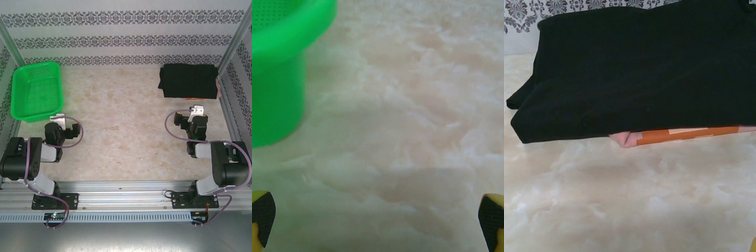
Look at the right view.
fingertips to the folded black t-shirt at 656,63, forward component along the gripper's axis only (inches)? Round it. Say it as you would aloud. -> ten inches
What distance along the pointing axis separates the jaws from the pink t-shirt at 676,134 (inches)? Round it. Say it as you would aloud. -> seven inches
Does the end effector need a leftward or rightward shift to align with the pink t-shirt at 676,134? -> right
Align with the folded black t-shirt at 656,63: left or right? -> right
